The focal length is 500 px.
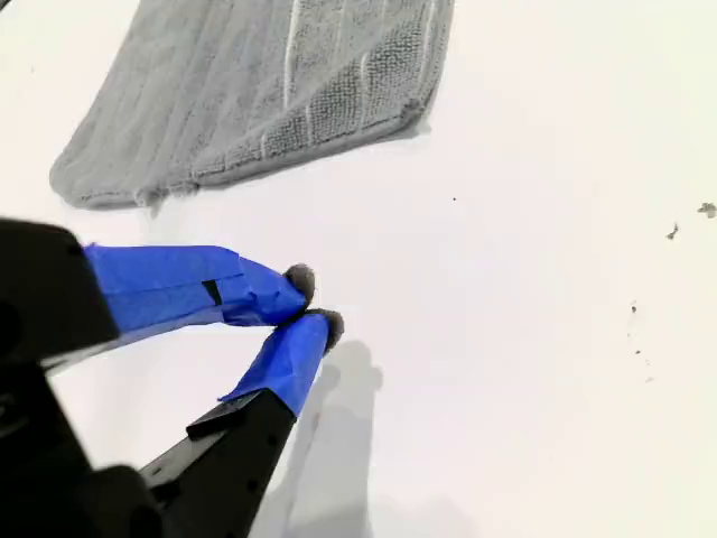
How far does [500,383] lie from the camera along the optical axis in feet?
0.438

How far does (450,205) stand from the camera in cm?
16.2

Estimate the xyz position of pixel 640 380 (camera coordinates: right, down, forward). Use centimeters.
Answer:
(6.3, 2.5, 11.5)

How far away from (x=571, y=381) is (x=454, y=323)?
0.117 ft

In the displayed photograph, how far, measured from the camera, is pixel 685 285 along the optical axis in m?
0.117

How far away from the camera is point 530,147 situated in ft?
0.502

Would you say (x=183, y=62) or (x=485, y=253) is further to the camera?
(x=183, y=62)

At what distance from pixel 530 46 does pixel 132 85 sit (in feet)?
0.885

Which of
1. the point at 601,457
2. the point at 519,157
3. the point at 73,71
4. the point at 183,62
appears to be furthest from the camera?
the point at 73,71

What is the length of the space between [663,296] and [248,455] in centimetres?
9.9

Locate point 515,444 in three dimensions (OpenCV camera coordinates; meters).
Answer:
(0.038, 0.044, 0.126)

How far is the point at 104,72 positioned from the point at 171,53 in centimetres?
9.0

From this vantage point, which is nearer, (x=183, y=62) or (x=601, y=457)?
(x=601, y=457)

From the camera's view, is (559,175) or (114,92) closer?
(559,175)

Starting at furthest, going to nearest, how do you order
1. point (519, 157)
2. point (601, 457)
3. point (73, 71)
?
point (73, 71) → point (519, 157) → point (601, 457)

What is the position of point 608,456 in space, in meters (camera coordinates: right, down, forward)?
(0.055, 0.042, 0.114)

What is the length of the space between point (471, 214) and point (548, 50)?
0.059 m

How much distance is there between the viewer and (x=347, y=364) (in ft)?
0.534

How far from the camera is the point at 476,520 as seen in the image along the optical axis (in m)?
0.125

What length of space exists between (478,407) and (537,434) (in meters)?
0.016

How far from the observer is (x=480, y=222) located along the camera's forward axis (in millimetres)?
154

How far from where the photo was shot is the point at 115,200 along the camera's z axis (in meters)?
0.284

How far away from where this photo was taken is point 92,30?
1.362ft
